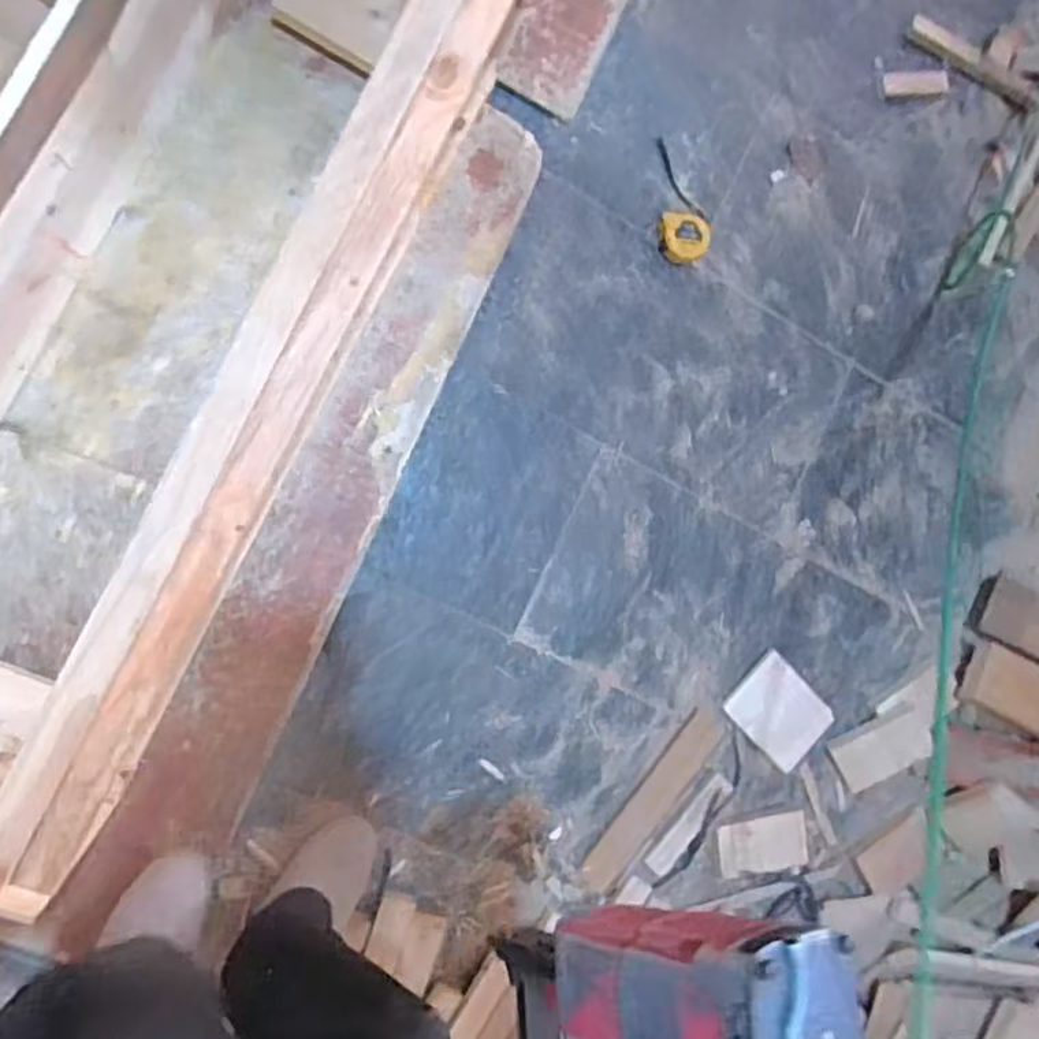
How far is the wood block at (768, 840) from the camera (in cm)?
117.3
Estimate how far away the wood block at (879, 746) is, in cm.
123.1
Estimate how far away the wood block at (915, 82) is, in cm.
121.9
